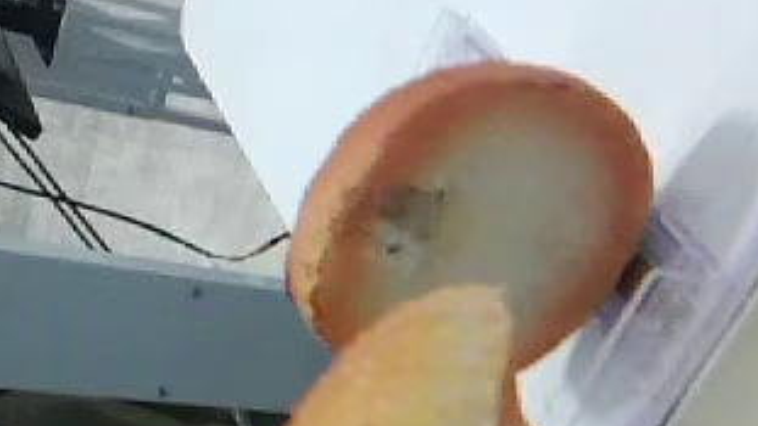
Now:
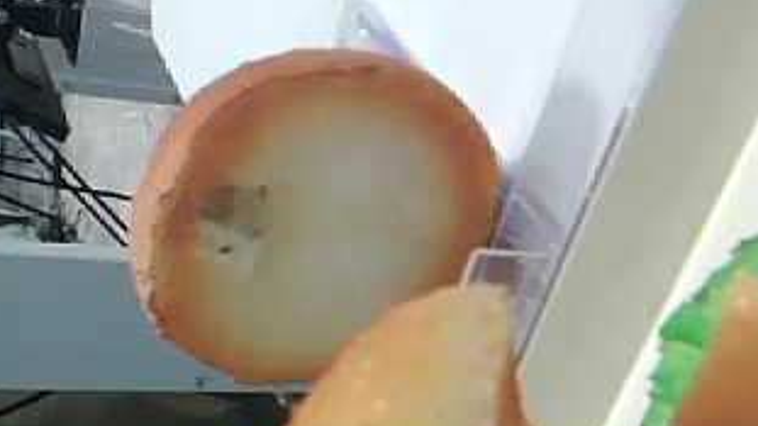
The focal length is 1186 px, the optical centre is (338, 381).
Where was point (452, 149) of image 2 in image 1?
[616, 171]
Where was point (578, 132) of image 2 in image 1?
[739, 165]
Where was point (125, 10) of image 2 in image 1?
[102, 17]
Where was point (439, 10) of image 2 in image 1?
[565, 38]
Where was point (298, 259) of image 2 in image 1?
[457, 266]
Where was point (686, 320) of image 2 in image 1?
out of view
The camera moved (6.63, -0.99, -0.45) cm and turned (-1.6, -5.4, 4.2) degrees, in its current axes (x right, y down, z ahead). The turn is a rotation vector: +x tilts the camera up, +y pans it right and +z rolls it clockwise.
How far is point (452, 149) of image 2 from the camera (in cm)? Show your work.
Same point in image 1: (616, 171)
Lens distortion: small
Corrected for the turn = (616, 171) rotated by (1.6, 5.4, -4.2) degrees = (721, 106)
Disparity in x = 721 - 452 = 269 px
Pixels from centre = 721 - 338 = 383 px
Depth = (focal length × move right - pixels from centre × move ahead) / disparity = (1186 × 6.63 - 383 × (-0.45)) / 269 = (7863.18 - (-172.35)) / 269 = 8035.53 / 269 = 29.9 cm
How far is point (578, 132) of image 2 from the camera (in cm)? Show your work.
Same point in image 1: (739, 165)
Lens distortion: small
Corrected for the turn = (739, 165) rotated by (1.6, 5.4, -4.2) degrees = (852, 88)
Disparity in x = 852 - 578 = 274 px
Pixels from centre = 852 - 338 = 514 px
Depth = (focal length × move right - pixels from centre × move ahead) / disparity = (1186 × 6.63 - 514 × (-0.45)) / 274 = (7863.18 - (-231.3)) / 274 = 8094.48 / 274 = 29.5 cm
